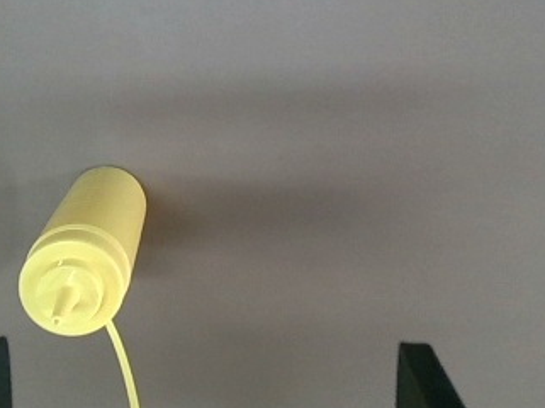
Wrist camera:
> how much left or right till im lined up with the yellow squeeze bottle at (77, 267)
[cm] No need to be exact.
left: 9
> Along the gripper's pointing direction, would the yellow squeeze bottle at (77, 267) lie beyond a 8.9cm advance?
Yes
